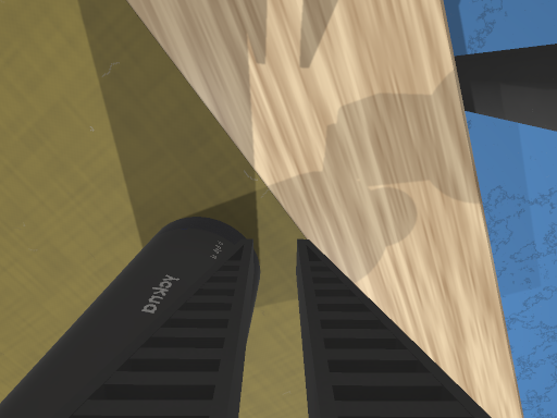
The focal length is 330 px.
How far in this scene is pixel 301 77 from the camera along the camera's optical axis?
15.2 centimetres

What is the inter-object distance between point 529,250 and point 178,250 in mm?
1192

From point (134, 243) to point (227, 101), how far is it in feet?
0.319

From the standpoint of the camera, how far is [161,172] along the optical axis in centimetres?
17.3

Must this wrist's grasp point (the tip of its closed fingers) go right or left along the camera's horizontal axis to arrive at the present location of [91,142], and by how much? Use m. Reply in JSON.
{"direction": "left", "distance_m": 0.094}

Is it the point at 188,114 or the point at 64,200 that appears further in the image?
the point at 64,200

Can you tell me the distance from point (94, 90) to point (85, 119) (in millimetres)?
15

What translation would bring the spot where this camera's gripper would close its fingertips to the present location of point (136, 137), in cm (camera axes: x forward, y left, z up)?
(5.3, 7.0, 5.2)

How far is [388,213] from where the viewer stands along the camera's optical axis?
174 mm

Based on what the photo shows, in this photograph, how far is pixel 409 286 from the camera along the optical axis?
190 millimetres

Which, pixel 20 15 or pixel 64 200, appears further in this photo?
pixel 64 200

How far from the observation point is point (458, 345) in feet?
0.665

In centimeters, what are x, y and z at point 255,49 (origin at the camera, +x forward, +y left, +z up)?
(14.9, 1.0, 7.2)

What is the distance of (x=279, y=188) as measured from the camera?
0.173 meters

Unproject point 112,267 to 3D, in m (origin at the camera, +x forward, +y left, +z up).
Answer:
(0.198, 0.099, -0.035)

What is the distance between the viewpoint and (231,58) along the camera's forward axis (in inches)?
5.94

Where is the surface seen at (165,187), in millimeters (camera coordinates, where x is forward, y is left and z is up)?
(176, 60, 11)

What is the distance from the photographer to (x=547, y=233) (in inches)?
38.93

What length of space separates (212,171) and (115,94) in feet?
0.191

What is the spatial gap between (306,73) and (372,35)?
0.105 ft

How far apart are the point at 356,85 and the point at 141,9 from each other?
0.101 m

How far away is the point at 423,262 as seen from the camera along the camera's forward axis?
0.601 feet

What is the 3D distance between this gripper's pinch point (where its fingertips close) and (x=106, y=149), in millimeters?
114
